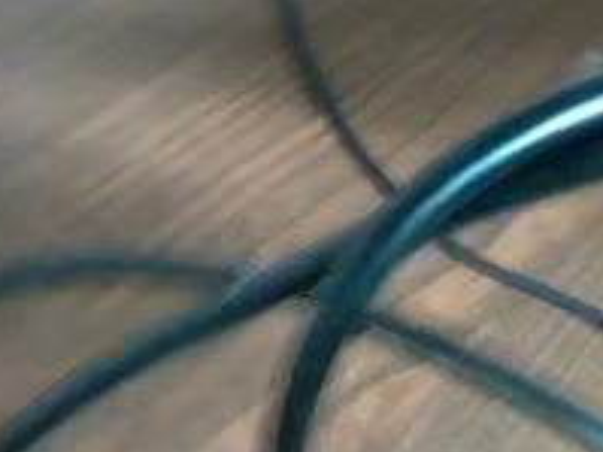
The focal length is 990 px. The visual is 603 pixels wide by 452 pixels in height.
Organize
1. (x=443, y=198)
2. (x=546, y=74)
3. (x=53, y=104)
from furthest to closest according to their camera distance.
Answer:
(x=546, y=74), (x=53, y=104), (x=443, y=198)

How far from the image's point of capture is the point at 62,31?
0.32m

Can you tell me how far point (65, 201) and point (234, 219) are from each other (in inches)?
1.83

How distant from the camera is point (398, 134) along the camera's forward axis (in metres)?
0.33

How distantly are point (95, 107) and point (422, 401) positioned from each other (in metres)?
0.13

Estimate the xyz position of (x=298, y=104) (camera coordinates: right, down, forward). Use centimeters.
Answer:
(0.1, -3.8, 32.5)

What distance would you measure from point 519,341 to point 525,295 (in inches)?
0.63

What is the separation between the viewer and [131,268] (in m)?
0.29

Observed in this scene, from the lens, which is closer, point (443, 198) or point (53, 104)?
point (443, 198)

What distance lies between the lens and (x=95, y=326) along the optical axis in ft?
0.93

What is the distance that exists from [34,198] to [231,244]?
0.179 feet

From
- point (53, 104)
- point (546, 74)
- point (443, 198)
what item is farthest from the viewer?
point (546, 74)

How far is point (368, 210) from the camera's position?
314 millimetres

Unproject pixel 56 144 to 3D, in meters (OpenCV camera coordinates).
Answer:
(-0.067, -0.023, 0.305)

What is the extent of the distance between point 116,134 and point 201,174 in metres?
0.03

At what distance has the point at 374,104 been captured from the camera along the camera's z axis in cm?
33.0

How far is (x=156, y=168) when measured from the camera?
307 millimetres

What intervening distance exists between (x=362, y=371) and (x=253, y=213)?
0.06 m

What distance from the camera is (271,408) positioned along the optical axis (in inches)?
11.13

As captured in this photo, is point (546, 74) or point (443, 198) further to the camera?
point (546, 74)

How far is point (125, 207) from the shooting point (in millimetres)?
300

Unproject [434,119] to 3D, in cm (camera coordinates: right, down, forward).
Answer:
(4.6, -3.6, 33.2)
